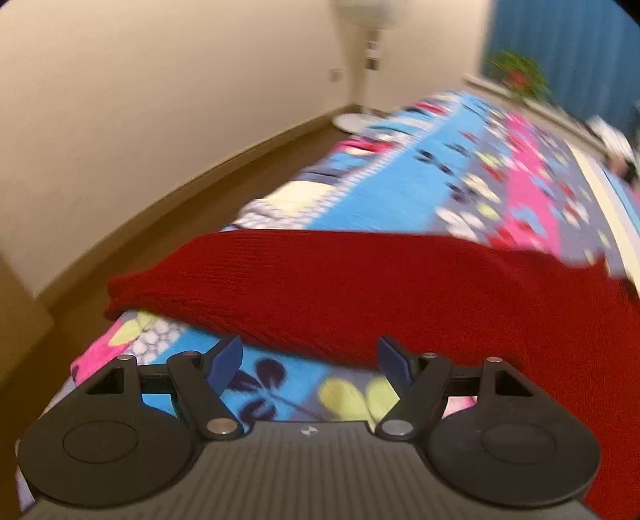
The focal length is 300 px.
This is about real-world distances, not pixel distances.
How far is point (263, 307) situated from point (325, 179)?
0.730 ft

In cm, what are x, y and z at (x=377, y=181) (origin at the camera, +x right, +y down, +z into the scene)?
(9.3, -12.2, 40.1)

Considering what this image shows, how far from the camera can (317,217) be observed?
1.090ft

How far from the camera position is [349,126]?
1.69 meters

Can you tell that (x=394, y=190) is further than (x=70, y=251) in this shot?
No

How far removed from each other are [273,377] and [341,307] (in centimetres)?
7.9

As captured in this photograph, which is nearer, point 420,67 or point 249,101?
point 249,101

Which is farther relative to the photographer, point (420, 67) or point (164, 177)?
point (420, 67)

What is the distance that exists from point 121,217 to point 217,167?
1.610ft

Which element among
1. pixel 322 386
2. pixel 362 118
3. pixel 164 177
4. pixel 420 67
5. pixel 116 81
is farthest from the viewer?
pixel 362 118

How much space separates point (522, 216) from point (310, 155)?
1245 mm

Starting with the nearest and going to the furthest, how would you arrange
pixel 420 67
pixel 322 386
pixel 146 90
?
pixel 322 386 < pixel 146 90 < pixel 420 67

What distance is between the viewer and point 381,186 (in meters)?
0.39

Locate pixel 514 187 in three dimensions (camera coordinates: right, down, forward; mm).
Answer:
(393, -156, 464)

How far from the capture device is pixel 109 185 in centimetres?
86.3

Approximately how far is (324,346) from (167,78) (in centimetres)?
109.1

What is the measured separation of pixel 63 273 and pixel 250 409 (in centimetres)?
108.3

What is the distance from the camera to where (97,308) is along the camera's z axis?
0.83 meters

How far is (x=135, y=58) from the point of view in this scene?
26.50 inches

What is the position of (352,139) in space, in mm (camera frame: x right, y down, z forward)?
(78, -243, 529)

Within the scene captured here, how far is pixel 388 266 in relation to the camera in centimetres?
27.6

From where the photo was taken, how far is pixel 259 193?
4.081ft

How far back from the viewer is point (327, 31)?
130.0cm
